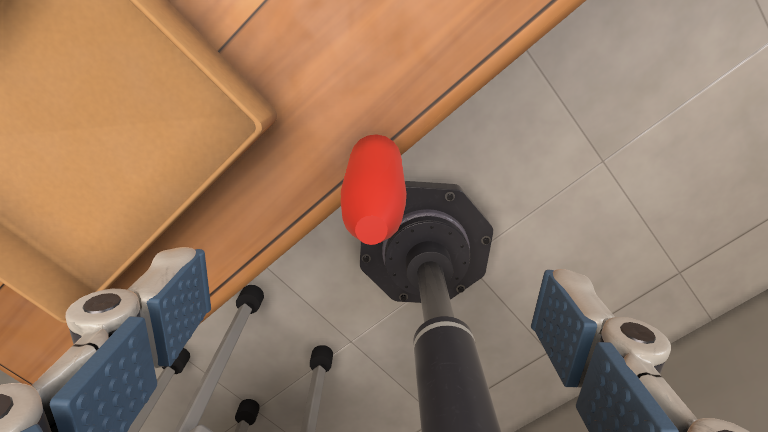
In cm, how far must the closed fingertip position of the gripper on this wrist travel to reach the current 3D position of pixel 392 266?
97.5

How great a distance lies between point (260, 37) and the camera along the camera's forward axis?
324mm

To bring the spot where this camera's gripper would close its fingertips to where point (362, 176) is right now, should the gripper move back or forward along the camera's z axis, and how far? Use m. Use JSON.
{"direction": "forward", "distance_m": 0.122}

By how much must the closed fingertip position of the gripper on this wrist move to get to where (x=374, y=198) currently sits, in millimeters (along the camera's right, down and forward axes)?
(-2, -33, 102)

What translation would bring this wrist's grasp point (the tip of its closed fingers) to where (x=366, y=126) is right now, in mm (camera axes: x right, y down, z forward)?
(-11, -98, 213)

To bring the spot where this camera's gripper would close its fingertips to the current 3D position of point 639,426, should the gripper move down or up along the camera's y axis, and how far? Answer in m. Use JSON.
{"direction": "down", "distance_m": 0.020}

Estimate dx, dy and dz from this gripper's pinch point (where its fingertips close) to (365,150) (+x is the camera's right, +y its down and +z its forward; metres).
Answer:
(-0.010, -0.071, 0.171)

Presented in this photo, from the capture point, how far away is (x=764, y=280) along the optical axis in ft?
4.114

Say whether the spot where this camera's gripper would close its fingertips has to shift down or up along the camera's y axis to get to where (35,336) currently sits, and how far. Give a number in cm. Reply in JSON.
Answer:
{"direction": "down", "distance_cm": 10.1}

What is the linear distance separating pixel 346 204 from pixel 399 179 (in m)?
0.045

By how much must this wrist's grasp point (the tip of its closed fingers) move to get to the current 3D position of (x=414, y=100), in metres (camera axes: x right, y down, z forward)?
(0.028, -0.117, 0.205)

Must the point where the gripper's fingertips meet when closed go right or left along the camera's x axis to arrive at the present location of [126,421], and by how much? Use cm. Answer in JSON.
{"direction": "left", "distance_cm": 5.5}

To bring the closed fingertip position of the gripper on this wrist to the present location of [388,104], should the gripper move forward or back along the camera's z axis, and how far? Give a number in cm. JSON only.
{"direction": "forward", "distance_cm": 20.6}

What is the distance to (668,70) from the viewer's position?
1017 millimetres

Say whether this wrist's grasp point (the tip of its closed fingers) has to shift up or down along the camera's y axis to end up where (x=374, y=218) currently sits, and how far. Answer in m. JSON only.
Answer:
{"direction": "up", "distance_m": 0.022}

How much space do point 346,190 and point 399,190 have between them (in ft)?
0.107

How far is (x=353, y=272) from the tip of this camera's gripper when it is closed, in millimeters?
1116

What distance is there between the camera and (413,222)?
106.7 cm

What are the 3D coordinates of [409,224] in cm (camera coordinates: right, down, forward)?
(6.4, 2.1, 106.8)

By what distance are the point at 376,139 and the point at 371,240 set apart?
12.5 centimetres
